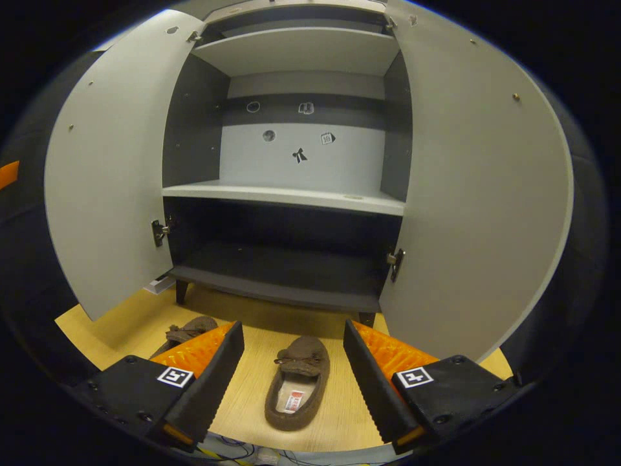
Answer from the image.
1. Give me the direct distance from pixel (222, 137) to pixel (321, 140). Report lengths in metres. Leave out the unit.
0.328
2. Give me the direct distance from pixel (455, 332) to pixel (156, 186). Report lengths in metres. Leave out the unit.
0.537
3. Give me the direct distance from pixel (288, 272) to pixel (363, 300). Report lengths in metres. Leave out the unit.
0.179
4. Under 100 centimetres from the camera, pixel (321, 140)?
yes
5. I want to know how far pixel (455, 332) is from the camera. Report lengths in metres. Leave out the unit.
0.139
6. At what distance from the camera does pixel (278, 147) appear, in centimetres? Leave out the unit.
59.1
